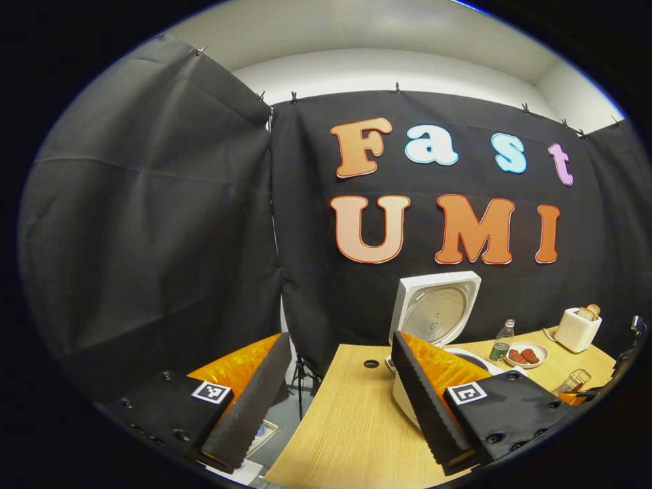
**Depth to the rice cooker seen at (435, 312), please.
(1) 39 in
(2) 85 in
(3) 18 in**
(3)

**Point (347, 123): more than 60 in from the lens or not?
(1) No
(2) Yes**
(1)

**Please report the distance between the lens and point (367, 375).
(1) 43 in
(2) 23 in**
(2)

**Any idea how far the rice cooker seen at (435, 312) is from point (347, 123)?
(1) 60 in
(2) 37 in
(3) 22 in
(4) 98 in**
(2)

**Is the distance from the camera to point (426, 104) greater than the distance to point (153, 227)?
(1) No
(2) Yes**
(2)

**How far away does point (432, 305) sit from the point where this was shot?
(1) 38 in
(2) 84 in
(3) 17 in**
(3)

